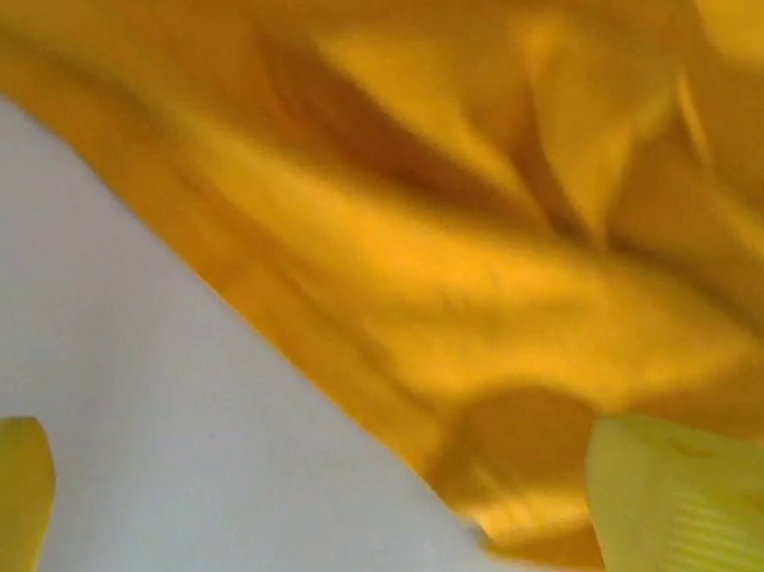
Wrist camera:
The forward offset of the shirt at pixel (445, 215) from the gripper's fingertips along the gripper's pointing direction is 13.9cm.
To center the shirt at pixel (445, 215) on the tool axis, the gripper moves 4.5cm right and 3.5cm down.
